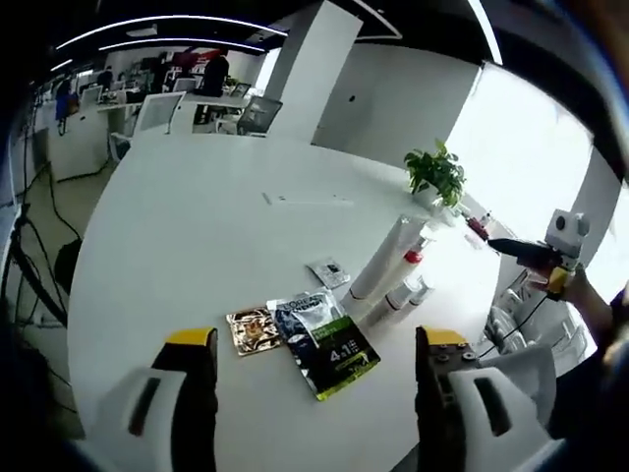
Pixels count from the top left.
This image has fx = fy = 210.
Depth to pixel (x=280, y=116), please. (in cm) Roughly 243.9cm from the viewpoint.
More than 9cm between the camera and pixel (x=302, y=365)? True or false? True.
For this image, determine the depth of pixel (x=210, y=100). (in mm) Estimated at 1745mm.
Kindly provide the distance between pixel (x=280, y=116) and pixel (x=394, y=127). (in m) My estimate is 1.582m.
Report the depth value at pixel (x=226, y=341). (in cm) Around 21.8cm.
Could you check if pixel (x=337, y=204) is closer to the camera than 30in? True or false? True.
